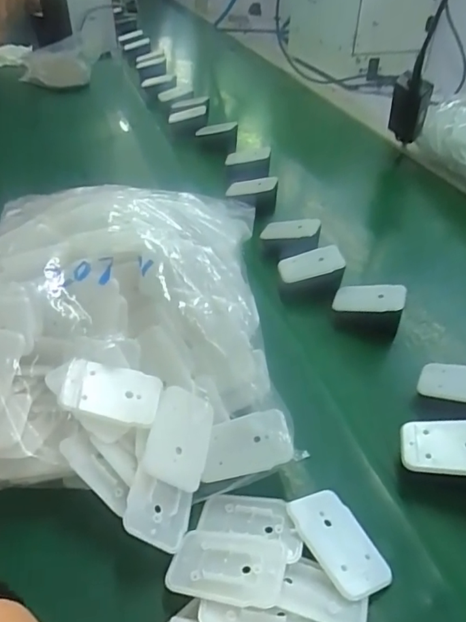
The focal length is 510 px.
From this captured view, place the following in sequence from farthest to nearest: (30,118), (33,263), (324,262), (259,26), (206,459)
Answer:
(259,26) → (30,118) → (324,262) → (33,263) → (206,459)

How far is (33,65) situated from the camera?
3.268 ft

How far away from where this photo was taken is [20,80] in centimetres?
105.0

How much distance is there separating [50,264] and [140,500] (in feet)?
0.607

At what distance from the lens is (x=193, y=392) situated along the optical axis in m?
0.375

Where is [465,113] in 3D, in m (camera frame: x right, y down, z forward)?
(0.324, -0.275, 0.706)

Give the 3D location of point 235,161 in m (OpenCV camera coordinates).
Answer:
(0.003, -0.226, 0.767)

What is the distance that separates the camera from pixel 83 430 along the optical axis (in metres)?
0.344

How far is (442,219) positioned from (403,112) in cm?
17.2

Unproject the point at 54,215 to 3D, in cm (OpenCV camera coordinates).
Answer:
(-15.1, -8.0, 42.9)

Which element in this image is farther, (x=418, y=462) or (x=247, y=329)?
(x=247, y=329)

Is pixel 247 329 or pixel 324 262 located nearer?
pixel 247 329

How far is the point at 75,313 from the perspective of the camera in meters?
0.370

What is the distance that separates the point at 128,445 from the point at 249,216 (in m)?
0.306

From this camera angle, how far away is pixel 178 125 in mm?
873

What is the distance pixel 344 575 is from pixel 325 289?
0.288 metres

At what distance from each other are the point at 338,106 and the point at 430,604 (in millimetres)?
1022

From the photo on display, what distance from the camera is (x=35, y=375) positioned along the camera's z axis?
38.5 centimetres

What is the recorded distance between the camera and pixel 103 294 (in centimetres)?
38.2

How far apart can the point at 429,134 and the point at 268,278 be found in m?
0.400

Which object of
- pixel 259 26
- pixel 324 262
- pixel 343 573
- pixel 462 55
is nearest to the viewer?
pixel 343 573

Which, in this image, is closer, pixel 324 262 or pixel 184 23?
pixel 324 262

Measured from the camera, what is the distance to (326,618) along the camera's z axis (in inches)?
11.28
